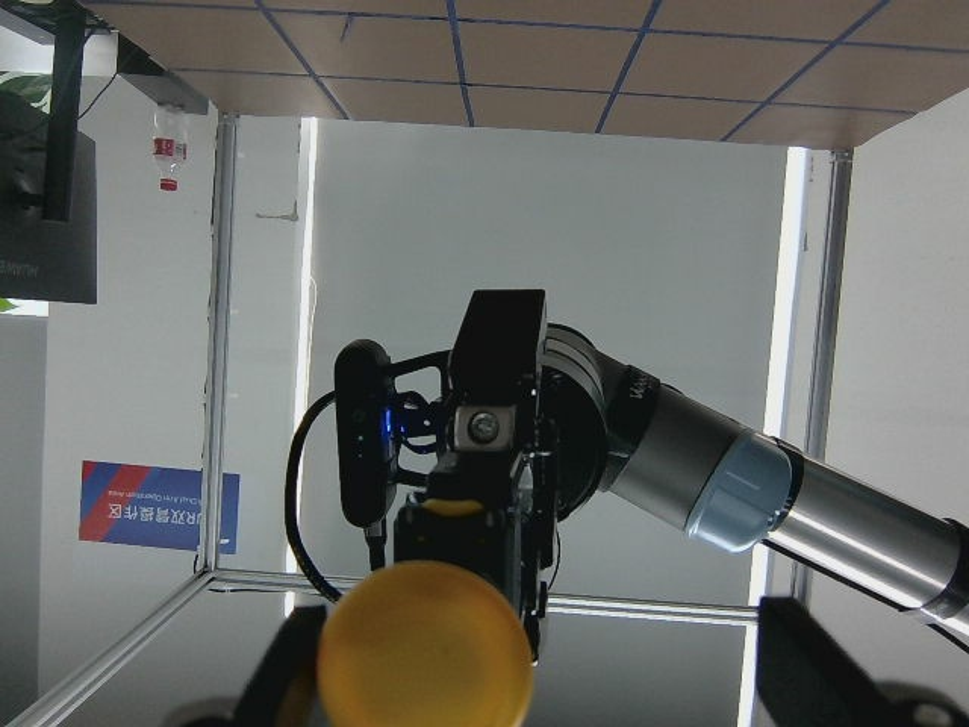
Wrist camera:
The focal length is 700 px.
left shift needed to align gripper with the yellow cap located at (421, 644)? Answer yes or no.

yes

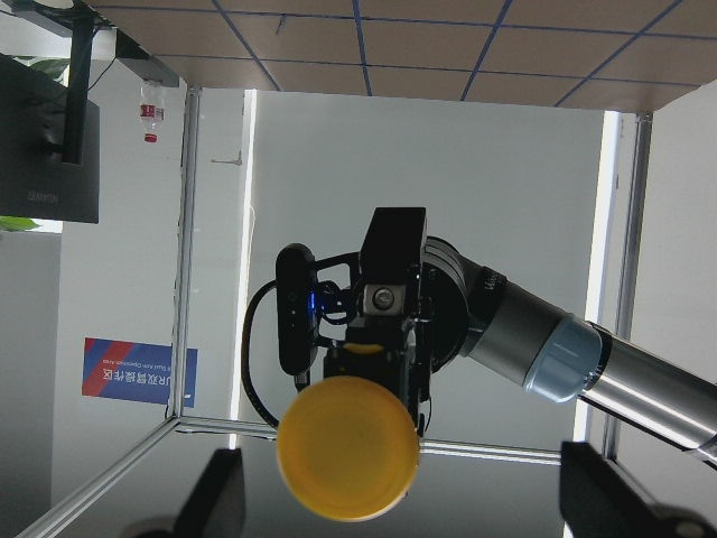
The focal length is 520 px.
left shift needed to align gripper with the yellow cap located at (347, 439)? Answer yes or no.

yes

